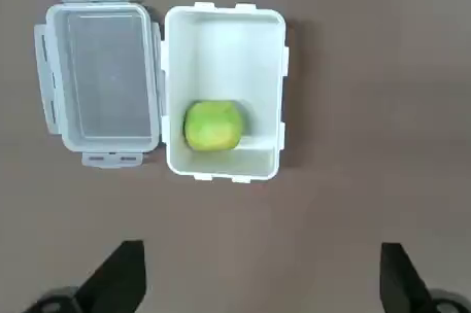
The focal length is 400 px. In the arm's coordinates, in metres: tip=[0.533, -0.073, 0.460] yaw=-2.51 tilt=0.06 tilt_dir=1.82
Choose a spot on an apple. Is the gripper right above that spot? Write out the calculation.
Apple: at (212, 125)
Going straight down, the gripper lands at: (293, 96)
Offset right in the picture ≈ -0.105 m
Offset up in the picture ≈ -0.027 m
Picture right, in the arm's axes = (cos(yaw), sin(yaw)) = (cos(-2.51), sin(-2.51)) = (-0.807, -0.590)
Picture up, in the arm's axes = (-sin(yaw), cos(yaw)) = (0.590, -0.807)
Move = offset right × picture right + offset up × picture up = -0.105 × (-0.807, -0.590) + (-0.027) × (0.590, -0.807) = (0.069, 0.084) m
Target = tip + move = (0.533, -0.073) + (0.069, 0.084) = (0.602, 0.011) m
Distance to move = √(0.069² + 0.084²) = 0.109 m
Lined up (within 0.02 m)? 0.109 ≥ 0.02, so no
